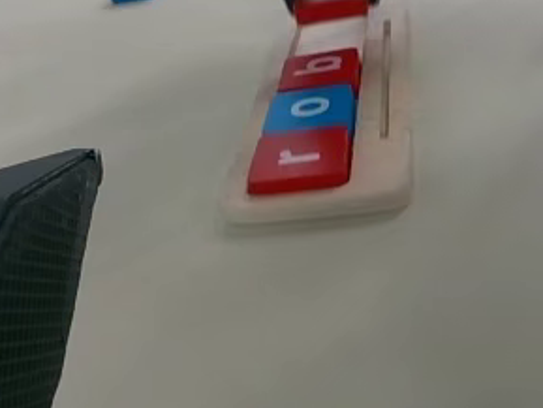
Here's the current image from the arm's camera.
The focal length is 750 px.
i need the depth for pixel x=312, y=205 21.7 cm
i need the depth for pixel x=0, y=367 7.1 cm
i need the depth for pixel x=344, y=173 21.8 cm
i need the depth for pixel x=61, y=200 8.7 cm
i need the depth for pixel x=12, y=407 7.4 cm
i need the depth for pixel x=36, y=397 8.0 cm
